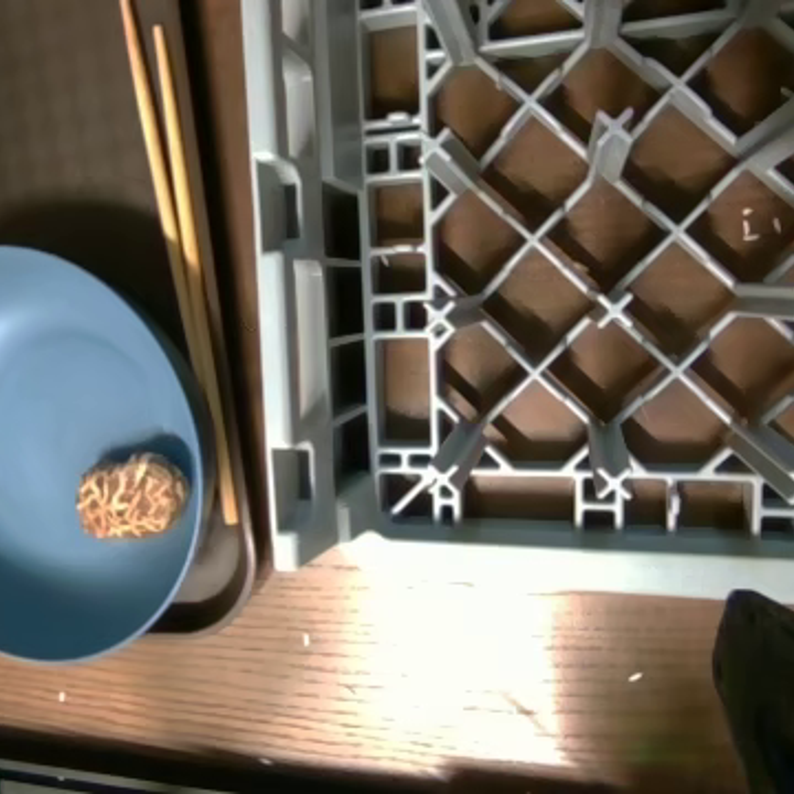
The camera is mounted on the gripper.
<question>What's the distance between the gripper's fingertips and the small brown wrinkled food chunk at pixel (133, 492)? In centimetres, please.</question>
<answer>about 27.8 cm</answer>
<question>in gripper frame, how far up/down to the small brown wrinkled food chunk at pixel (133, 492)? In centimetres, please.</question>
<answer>11.9 cm down</answer>
